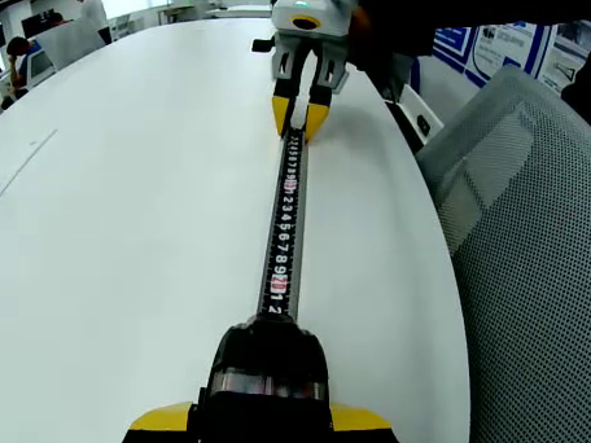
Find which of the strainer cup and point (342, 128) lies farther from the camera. Strainer cup not visible
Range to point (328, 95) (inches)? 11.0
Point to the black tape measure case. (263, 402)
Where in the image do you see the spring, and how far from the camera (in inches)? Spring not found
